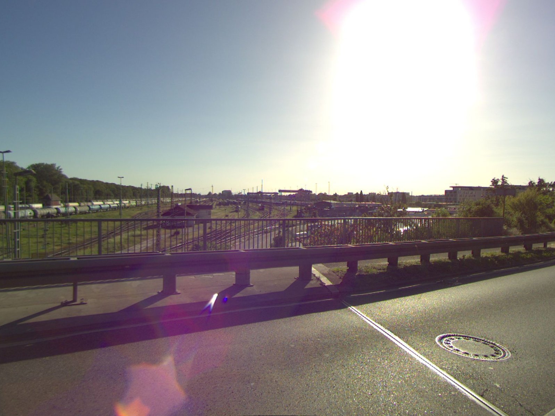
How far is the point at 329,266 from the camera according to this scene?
25.5 ft

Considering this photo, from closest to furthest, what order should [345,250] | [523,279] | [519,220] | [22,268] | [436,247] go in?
[22,268]
[345,250]
[523,279]
[436,247]
[519,220]

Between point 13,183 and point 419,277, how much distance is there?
54.3 ft

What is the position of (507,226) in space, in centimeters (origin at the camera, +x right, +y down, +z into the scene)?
(1346, 102, 1985)

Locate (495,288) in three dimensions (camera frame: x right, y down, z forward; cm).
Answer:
(431, 153, 669)

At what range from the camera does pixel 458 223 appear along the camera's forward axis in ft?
51.8

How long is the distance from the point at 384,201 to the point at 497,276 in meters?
13.5

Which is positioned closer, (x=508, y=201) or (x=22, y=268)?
(x=22, y=268)

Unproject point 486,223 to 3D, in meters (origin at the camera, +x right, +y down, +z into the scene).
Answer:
(10.46, 0.72, 16.97)

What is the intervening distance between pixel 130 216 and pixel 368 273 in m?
5.40

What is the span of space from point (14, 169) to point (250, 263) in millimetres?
14191

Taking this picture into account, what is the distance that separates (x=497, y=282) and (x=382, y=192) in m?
14.0

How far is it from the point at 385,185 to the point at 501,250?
11197mm

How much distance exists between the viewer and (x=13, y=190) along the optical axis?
14938 mm

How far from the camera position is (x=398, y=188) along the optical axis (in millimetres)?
20696

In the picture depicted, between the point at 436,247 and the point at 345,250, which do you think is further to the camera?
the point at 436,247

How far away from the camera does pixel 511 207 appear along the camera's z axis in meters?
24.4

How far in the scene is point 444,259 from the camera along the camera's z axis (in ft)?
28.0

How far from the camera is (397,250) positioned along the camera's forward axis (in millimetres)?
7997

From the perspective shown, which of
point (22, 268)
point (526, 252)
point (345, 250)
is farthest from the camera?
point (526, 252)

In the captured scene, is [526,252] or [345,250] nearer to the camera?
[345,250]

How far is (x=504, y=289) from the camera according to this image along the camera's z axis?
21.8 feet

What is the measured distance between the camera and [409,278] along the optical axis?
7.52 meters
